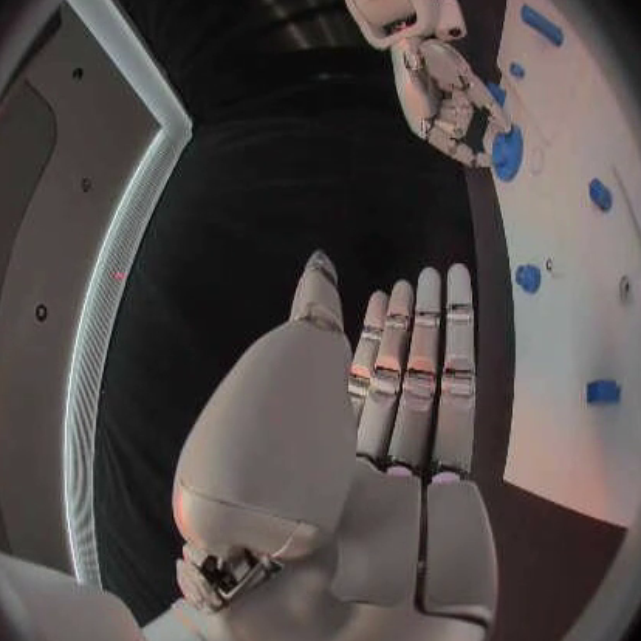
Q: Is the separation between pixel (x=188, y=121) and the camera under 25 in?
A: No
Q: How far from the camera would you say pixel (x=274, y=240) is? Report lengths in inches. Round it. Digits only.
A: 28
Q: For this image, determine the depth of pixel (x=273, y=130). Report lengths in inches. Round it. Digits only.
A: 36
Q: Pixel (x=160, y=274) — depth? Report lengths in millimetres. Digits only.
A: 859
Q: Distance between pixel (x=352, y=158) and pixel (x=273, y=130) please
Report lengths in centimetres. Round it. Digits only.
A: 49
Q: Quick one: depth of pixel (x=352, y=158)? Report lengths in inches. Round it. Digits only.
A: 29
